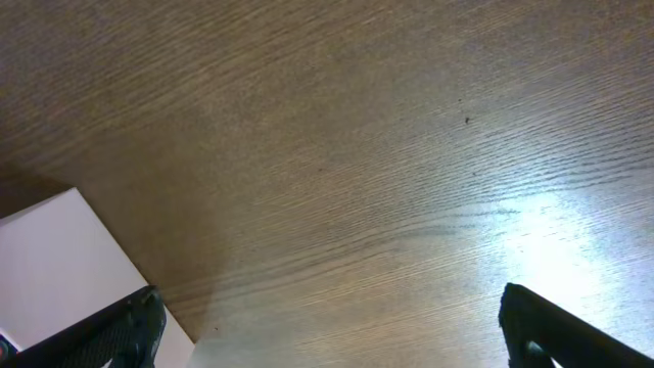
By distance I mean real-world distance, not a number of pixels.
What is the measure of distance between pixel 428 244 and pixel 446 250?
0.016 m

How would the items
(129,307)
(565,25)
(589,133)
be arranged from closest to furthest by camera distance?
(129,307) → (565,25) → (589,133)

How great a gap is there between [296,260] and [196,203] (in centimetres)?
9.6

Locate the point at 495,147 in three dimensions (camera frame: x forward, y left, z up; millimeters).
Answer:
(237, -123, 25)

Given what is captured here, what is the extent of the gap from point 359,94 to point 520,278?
206 mm

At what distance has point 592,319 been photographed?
28.8 centimetres

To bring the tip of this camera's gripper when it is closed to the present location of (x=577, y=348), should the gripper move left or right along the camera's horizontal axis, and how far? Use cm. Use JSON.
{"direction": "right", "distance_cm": 4.8}

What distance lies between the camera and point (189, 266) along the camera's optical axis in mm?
296

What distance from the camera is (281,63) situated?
0.226 meters

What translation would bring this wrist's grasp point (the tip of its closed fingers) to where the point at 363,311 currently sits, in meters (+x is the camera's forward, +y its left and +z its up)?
(0.207, -0.036, -0.082)

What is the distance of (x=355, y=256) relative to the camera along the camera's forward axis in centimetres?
28.0

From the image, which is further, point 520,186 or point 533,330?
point 520,186

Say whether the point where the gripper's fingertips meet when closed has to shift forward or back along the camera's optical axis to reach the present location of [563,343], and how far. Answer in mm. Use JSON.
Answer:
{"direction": "back", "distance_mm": 29}

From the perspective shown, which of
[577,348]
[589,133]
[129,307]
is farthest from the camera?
[589,133]

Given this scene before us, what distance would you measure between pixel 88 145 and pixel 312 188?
0.587 ft

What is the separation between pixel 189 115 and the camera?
0.798 feet

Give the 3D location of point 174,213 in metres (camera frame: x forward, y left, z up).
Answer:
(0.276, 0.125, -0.025)

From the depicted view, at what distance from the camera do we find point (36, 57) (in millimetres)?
235

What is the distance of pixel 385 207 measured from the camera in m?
0.261

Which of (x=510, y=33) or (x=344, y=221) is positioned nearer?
(x=510, y=33)

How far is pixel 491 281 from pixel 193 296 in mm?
267

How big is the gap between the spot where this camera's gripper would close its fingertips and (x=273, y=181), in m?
0.173

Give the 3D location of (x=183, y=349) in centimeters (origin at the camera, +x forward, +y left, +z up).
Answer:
(31.2, 13.3, -15.8)

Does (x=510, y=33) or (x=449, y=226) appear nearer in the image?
(x=510, y=33)

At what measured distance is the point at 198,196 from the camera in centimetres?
26.9

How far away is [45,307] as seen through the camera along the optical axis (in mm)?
216

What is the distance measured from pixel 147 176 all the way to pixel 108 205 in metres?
0.049
